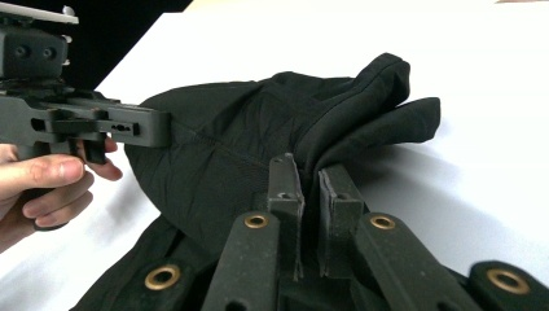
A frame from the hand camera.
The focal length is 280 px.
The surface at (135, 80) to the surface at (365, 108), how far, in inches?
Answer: 17.1 in
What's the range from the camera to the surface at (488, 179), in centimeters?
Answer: 14.3 cm
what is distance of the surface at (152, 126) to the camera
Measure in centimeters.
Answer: 18.0 cm
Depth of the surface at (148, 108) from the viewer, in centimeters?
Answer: 19.6 cm
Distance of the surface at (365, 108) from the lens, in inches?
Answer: 4.2 in
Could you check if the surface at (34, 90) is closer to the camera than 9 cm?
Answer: nope
